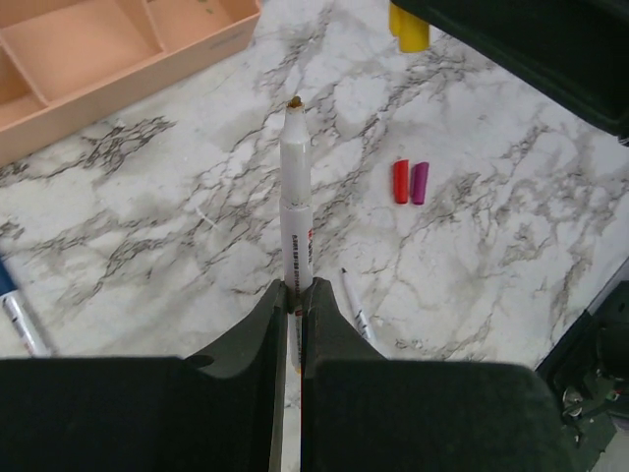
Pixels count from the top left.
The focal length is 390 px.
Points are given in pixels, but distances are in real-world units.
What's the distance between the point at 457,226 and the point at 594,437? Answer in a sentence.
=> The distance from the point at 457,226 to the point at 594,437 is 11.1 inches.
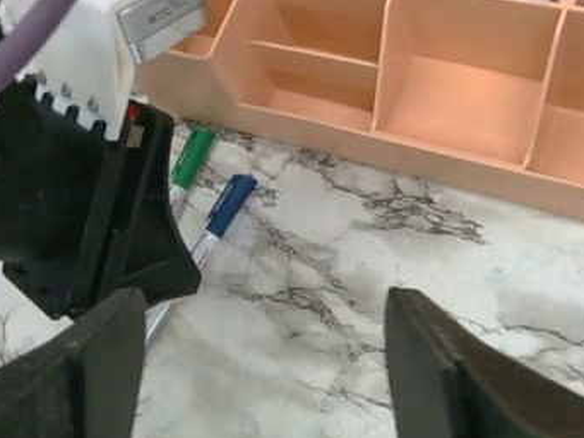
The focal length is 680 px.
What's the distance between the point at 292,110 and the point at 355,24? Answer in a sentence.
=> The distance from the point at 292,110 to the point at 355,24 is 2.6 inches.
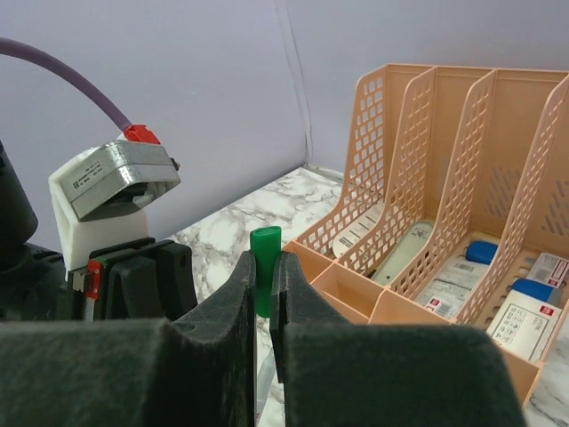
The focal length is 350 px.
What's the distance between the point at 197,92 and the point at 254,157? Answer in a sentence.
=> The distance from the point at 197,92 to the point at 254,157 is 8.0 inches.
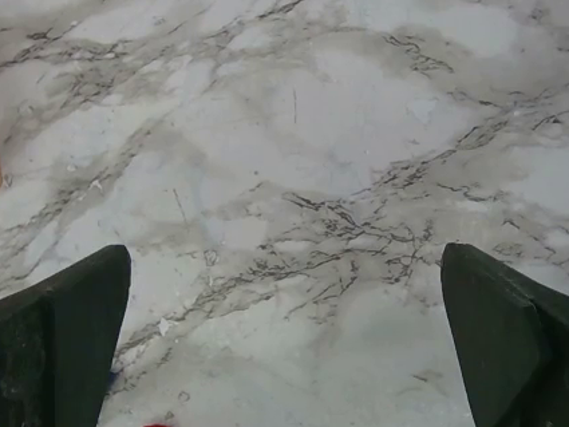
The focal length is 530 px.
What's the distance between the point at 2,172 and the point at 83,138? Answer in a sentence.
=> The distance from the point at 2,172 to the point at 83,138 is 2.2 inches.
